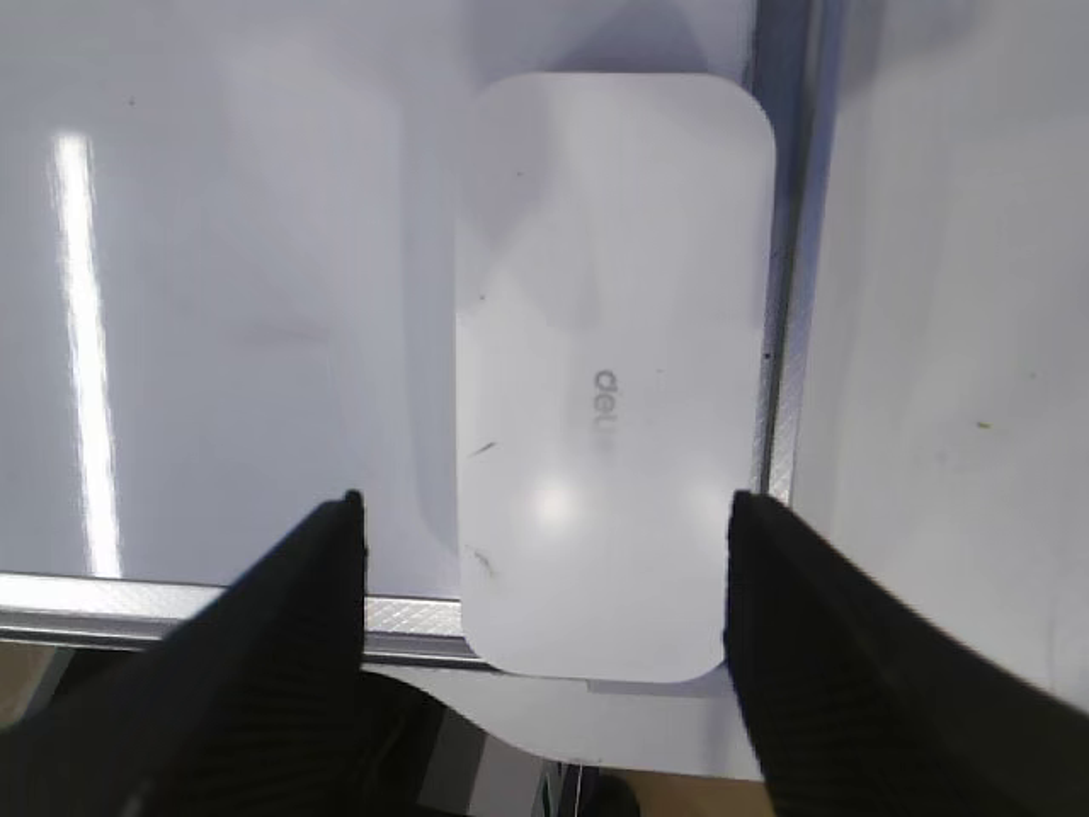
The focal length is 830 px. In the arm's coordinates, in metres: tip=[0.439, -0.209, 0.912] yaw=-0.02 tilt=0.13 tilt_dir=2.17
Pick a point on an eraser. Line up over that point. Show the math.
Eraser: pixel (613, 377)
Where the gripper would land: (553, 425)
Error right in the image ≈ 0.012 m
Error up in the image ≈ 0.010 m
Image right, in the arm's axes = (cos(yaw), sin(yaw)) = (cos(-0.02), sin(-0.02)) = (1.000, -0.020)
Image up, in the arm's axes = (-sin(yaw), cos(yaw)) = (0.020, 1.000)
Move = error right · image right + error up · image up = 0.012 · (1.000, -0.020) + 0.010 · (0.020, 1.000) = (0.012, 0.010) m
New position = tip + move = (0.439, -0.209) + (0.012, 0.010) = (0.451, -0.199) m
Distance to move = √(0.012² + 0.010²) = 0.016 m
Lined up to begin with (within 0.02 m)? 0.016 < 0.02, so yes
